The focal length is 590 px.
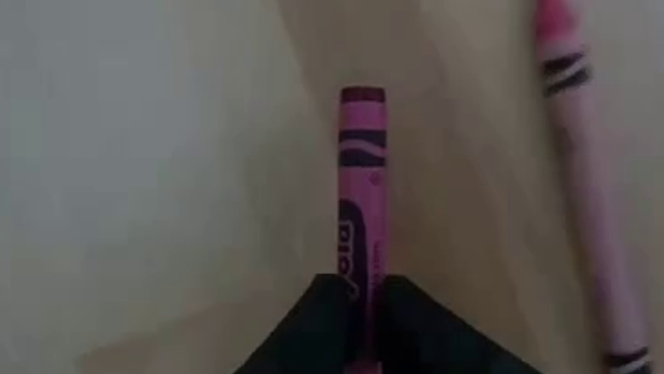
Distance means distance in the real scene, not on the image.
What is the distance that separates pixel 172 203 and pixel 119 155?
0.015 metres

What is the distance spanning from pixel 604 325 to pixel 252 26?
95mm

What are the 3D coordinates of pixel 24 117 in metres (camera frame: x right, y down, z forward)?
(-0.063, -0.014, 0.119)

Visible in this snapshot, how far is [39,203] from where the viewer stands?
11.9cm

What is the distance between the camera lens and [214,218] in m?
0.122

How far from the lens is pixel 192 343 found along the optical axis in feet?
0.401

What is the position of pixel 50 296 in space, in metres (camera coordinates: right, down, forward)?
(-0.059, 0.023, 0.120)

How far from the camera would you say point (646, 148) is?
0.127m

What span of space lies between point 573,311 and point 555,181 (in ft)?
0.091

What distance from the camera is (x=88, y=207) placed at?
0.394 feet

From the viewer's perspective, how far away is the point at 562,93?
0.411 ft

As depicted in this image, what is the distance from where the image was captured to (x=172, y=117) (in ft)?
0.396

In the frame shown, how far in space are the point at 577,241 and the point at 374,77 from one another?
55 mm

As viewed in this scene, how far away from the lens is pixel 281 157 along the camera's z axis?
4.82 inches
